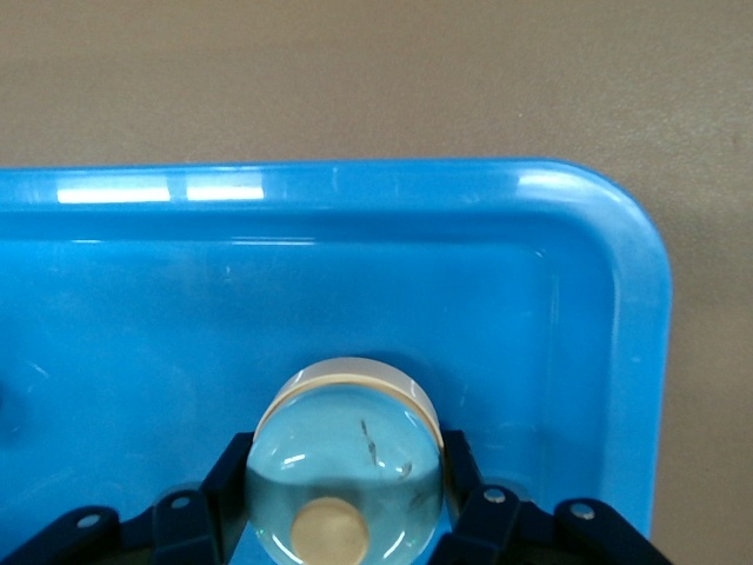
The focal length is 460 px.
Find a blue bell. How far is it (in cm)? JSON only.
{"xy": [348, 469], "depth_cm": 11.8}
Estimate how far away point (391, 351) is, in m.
0.161
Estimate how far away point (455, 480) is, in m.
0.124
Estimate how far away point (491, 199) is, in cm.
12.2
